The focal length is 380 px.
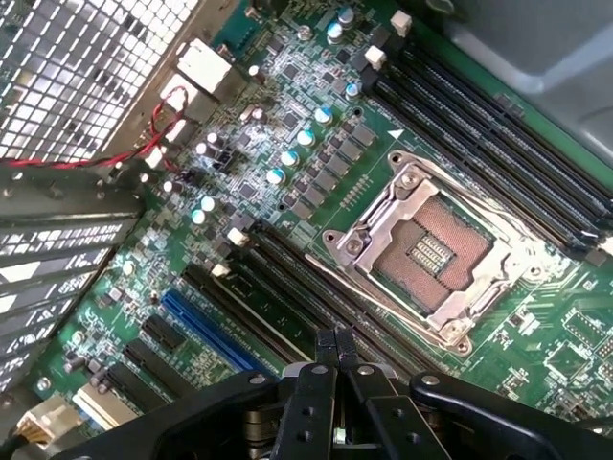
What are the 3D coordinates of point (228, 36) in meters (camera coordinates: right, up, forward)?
(-0.042, 0.107, 0.202)

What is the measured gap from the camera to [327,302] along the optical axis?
20.9 cm

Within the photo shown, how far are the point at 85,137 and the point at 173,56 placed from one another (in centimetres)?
5.7

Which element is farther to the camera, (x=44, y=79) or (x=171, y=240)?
(x=171, y=240)

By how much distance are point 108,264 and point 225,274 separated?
86mm

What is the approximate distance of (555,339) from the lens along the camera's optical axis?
19.8 centimetres

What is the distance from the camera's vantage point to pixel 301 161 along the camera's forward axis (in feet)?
0.688

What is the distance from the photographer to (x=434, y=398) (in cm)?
9.6

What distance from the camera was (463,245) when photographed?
0.199 m

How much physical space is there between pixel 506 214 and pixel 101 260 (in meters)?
0.229

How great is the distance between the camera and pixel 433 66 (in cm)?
19.3

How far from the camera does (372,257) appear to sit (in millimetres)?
199

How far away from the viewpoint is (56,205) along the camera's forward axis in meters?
0.166

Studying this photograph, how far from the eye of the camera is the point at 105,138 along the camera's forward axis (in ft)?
0.603

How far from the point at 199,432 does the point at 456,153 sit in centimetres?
17.2

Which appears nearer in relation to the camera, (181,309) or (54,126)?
(54,126)

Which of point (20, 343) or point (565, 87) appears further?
point (20, 343)

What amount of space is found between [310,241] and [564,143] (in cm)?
14.0

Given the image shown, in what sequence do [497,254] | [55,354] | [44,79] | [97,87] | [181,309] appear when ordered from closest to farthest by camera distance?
[44,79] → [97,87] → [497,254] → [181,309] → [55,354]

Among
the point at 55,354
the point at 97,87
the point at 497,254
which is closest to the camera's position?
the point at 97,87

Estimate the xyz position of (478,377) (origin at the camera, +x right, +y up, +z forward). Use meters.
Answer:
(0.094, -0.078, 0.205)

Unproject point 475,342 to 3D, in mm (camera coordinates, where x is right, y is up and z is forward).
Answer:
(93, -59, 204)

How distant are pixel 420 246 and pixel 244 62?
141mm
